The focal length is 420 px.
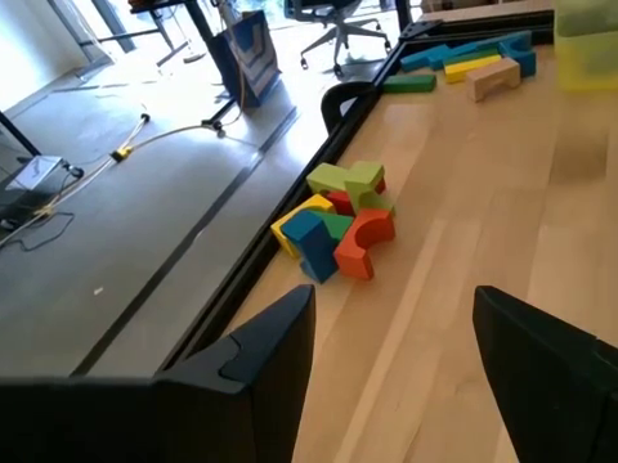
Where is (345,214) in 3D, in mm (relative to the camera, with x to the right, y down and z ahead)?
(38, -18, 426)

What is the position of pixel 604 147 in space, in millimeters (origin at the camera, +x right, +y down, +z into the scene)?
(290, -83, 383)

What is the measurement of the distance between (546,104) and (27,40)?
4889 mm

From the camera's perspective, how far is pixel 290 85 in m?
3.00

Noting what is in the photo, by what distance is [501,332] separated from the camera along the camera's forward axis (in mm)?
84

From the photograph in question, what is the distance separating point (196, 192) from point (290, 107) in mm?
872

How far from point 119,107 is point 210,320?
12.834 feet

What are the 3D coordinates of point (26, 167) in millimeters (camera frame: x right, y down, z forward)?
(-1937, -439, 3038)

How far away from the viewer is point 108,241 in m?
2.29

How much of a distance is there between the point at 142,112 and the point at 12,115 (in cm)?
166.4

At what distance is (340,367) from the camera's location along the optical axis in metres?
0.32

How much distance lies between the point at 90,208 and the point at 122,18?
230.2cm

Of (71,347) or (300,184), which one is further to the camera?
(71,347)

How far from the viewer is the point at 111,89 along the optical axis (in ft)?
13.68

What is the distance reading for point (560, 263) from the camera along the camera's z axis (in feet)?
1.03

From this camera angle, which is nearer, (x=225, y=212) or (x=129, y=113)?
(x=225, y=212)

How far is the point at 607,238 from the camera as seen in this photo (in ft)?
1.03

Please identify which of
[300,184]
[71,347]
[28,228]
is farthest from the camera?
[28,228]

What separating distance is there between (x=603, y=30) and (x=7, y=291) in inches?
105.10

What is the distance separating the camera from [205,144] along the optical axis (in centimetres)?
277.0

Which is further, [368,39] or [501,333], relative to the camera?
[368,39]

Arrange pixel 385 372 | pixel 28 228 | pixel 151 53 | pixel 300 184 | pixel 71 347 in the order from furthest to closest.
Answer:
pixel 151 53
pixel 28 228
pixel 71 347
pixel 300 184
pixel 385 372

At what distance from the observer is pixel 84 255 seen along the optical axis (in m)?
2.27
